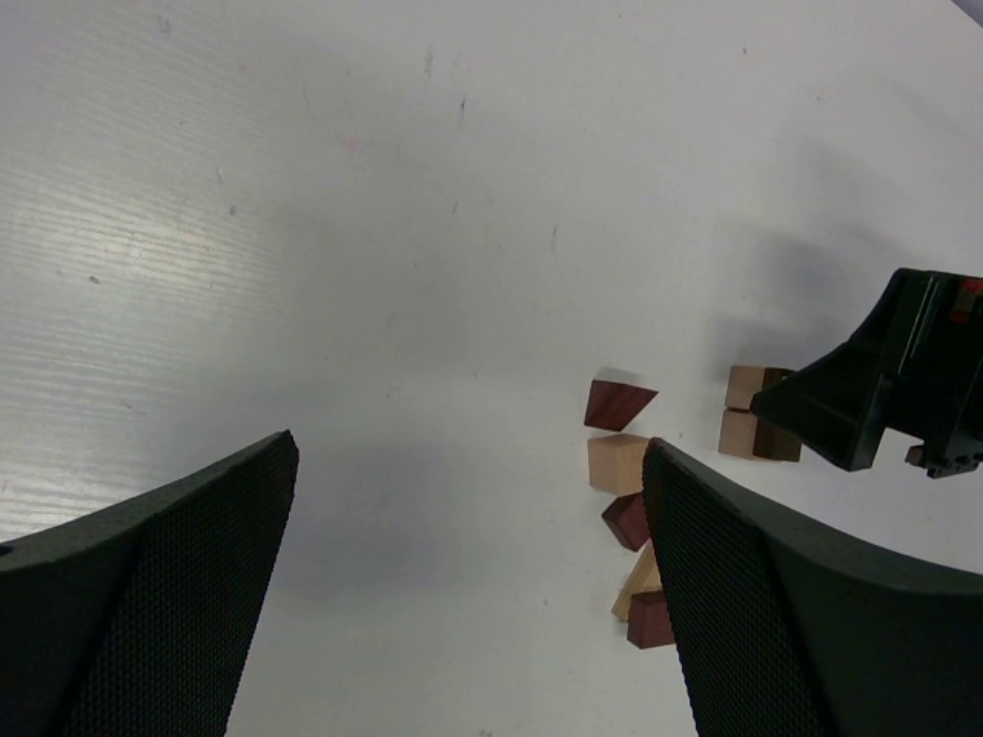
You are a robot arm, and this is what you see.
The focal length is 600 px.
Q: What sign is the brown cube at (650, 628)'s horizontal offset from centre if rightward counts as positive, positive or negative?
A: positive
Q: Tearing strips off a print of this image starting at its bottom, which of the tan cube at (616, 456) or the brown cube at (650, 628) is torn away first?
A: the brown cube
